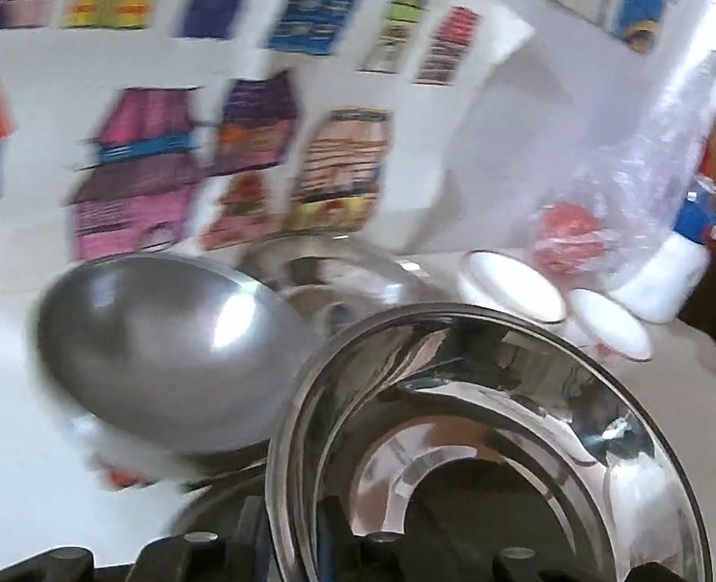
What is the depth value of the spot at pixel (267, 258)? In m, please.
0.388 meters
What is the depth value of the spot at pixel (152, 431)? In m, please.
0.231 meters
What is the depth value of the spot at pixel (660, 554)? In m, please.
0.169 meters
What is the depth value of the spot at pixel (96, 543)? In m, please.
0.209 meters
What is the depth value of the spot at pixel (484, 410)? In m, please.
0.204 meters
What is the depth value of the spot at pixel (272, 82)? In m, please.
0.332 meters
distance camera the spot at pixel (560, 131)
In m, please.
0.539 meters
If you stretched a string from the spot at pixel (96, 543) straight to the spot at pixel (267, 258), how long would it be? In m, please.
0.219 meters
